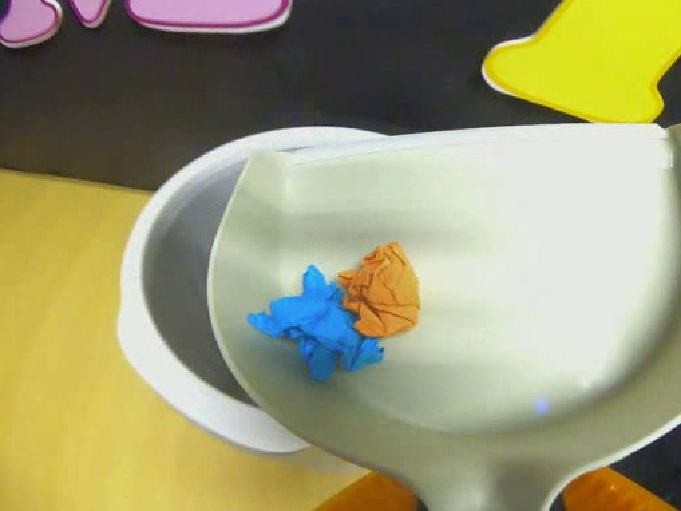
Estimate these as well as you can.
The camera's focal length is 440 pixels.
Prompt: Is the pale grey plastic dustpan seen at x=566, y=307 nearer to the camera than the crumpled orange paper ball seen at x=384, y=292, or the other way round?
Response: It looks like the pale grey plastic dustpan is nearer.

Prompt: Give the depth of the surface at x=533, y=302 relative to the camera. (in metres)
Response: The surface at x=533, y=302 sits about 0.142 m away.

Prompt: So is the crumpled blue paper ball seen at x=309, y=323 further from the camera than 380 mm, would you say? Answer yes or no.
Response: no

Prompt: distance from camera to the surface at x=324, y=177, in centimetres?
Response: The surface at x=324, y=177 sits about 20.0 cm away.

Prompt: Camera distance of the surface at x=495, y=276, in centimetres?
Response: Roughly 15.2 cm from the viewpoint.

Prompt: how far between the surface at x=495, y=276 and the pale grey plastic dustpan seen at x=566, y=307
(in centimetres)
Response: Roughly 3.0 cm.

